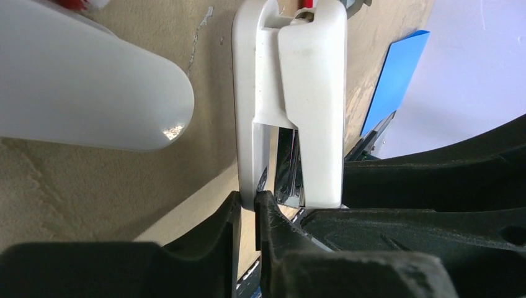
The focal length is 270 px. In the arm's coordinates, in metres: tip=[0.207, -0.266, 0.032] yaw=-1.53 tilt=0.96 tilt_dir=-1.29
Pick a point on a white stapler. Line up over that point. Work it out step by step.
White stapler: at (289, 49)
Going straight down, the gripper lands at: (253, 196)
Error right in the image ≈ -0.006 m, ignoring height (the point only appears right of the landing spot because of the viewpoint)
Error up in the image ≈ 0.084 m
Image right, in the arm's axes = (cos(yaw), sin(yaw)) = (cos(-1.53), sin(-1.53)) = (0.041, -0.999)
Image up, in the arm's axes = (-sin(yaw), cos(yaw)) = (0.999, 0.041)
Move = error right × image right + error up × image up = -0.006 × (0.041, -0.999) + 0.084 × (0.999, 0.041) = (0.084, 0.009) m
New position = tip + move = (0.207, -0.266) + (0.084, 0.009) = (0.291, -0.257) m
Length of the move = √(0.084² + 0.009²) = 0.084 m
Already lined up (within 0.02 m)? 0.084 ≥ 0.02, so no
